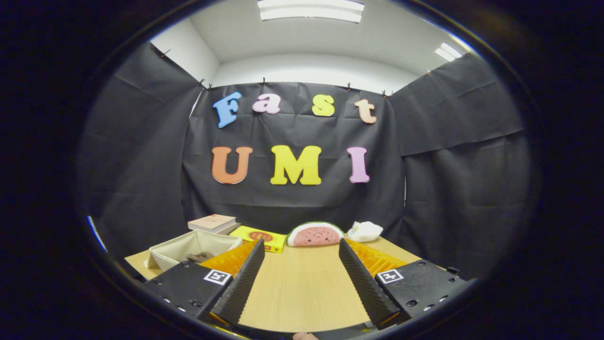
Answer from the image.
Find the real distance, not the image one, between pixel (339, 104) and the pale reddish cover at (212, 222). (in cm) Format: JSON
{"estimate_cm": 139.9}
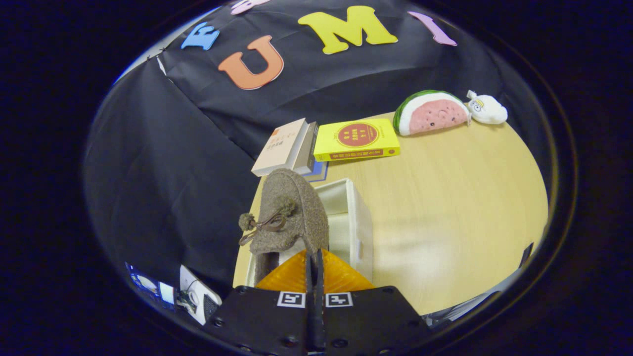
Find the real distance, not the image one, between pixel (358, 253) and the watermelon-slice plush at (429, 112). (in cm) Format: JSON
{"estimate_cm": 50.0}
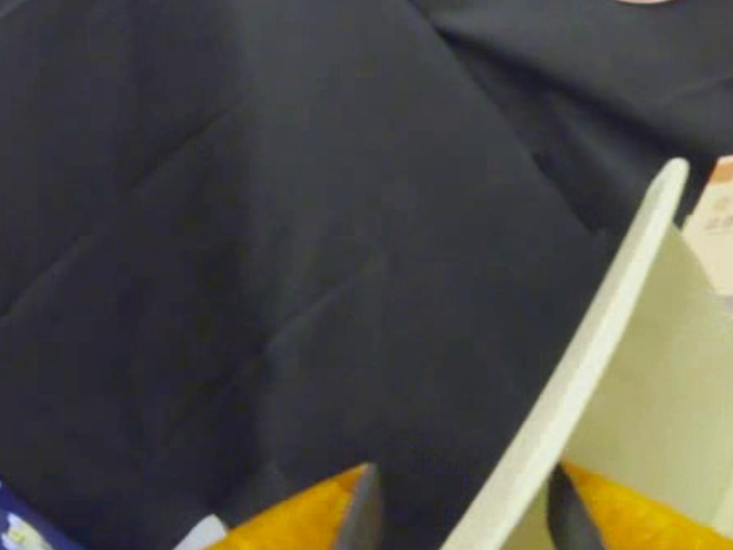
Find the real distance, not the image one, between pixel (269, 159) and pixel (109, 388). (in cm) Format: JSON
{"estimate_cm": 50.8}
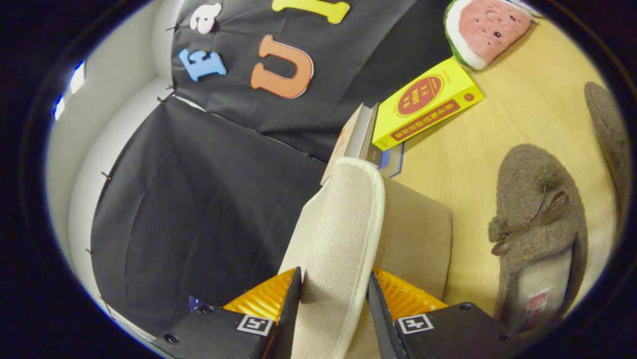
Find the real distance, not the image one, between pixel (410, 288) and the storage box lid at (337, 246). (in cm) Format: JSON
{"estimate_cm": 5.9}
